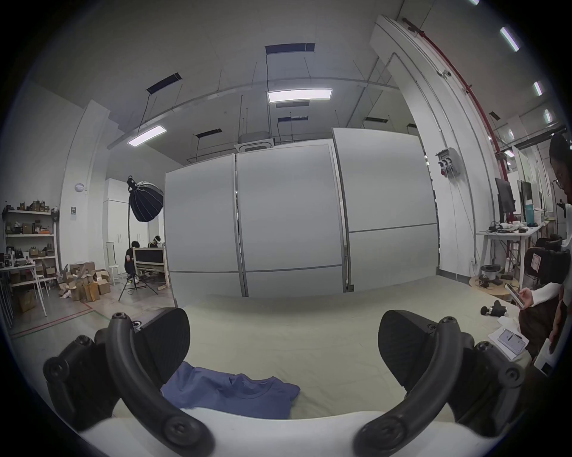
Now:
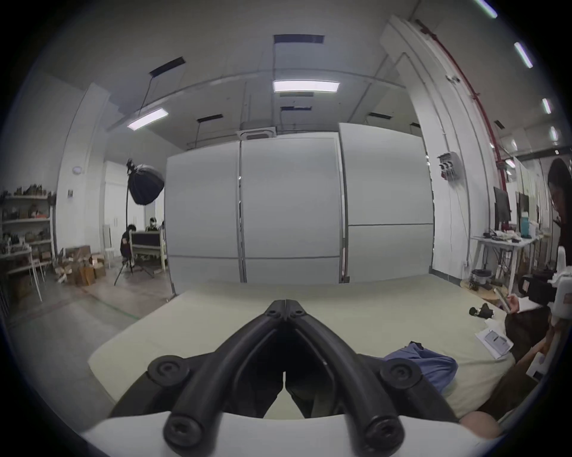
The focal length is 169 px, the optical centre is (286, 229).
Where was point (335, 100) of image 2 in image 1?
[331, 108]
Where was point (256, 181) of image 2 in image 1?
[253, 193]
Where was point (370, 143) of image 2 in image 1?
[366, 146]
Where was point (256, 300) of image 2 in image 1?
[258, 314]
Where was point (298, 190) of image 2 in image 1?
[296, 199]
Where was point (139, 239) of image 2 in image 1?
[142, 255]
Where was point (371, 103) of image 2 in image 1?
[366, 108]
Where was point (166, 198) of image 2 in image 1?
[166, 213]
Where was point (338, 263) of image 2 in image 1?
[341, 272]
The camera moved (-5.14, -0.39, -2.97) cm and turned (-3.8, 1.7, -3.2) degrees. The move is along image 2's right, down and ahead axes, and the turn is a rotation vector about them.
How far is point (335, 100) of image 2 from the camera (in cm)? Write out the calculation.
Match in image 1: (331, 108)
Lens distortion: too large to triangulate
Depth: about 511.7 cm
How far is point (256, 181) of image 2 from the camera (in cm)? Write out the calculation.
Match in image 1: (253, 193)
Lens distortion: small
Without the rotation = (253, 193) rotated by (3.8, -1.7, 3.2) degrees = (250, 179)
Disparity in x = 250 - 256 = -6 px, too small to triangulate
Depth: about 160.1 cm
